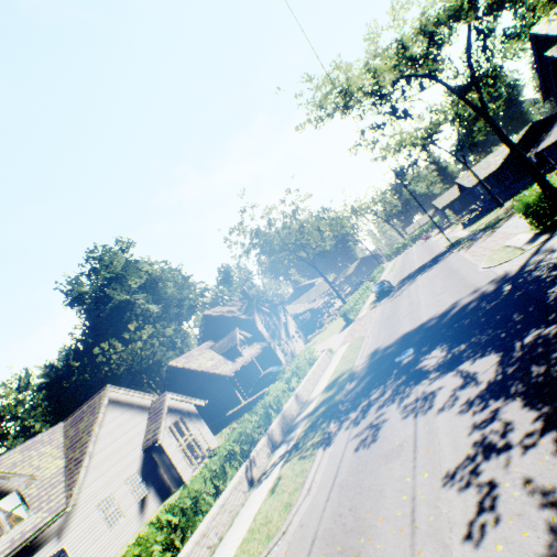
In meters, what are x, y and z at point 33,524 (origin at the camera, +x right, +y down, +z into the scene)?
(-11.27, 11.32, 16.14)

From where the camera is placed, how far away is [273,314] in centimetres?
4823

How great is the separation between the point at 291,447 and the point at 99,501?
11.6 metres

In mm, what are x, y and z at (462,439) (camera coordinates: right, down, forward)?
(4233, 3715, 8191)

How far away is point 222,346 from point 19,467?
20.6 metres

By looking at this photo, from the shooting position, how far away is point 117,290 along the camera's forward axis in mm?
60744

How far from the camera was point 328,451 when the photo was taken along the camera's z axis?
12436 millimetres

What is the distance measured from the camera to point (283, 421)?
17989 mm

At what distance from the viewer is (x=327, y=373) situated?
23.4 metres

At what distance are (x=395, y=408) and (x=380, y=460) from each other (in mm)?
2646

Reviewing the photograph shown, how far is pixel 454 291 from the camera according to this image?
2164 cm

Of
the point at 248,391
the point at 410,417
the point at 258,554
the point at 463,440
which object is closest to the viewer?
the point at 463,440

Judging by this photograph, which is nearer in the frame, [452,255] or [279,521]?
[279,521]

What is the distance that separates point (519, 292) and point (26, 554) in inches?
931

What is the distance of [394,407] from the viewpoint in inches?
478

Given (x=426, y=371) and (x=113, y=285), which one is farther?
(x=113, y=285)

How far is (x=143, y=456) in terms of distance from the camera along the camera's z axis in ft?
72.3

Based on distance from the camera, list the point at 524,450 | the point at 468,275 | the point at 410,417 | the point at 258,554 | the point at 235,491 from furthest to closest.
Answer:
the point at 468,275 > the point at 235,491 > the point at 410,417 > the point at 258,554 > the point at 524,450

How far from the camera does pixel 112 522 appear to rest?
1010 inches

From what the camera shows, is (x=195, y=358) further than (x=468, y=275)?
Yes

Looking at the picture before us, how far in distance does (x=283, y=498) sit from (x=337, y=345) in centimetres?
2137

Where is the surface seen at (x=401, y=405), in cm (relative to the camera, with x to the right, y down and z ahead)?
(412, 429, 1195)

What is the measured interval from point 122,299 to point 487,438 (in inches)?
2419
